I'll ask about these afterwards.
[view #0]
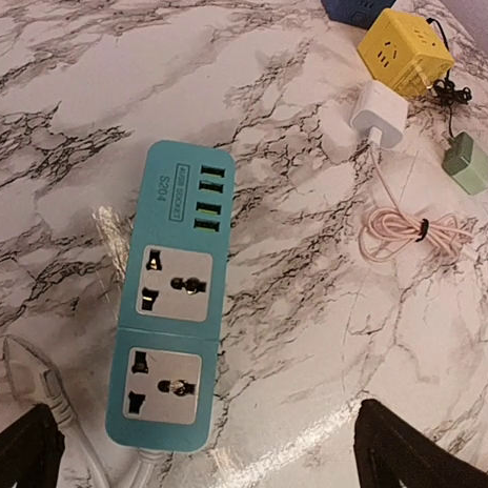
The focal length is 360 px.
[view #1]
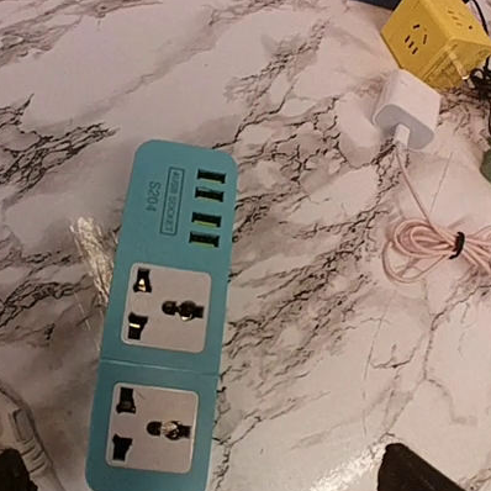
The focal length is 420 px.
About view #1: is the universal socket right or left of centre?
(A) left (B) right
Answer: A
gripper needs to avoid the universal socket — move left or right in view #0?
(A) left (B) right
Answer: B
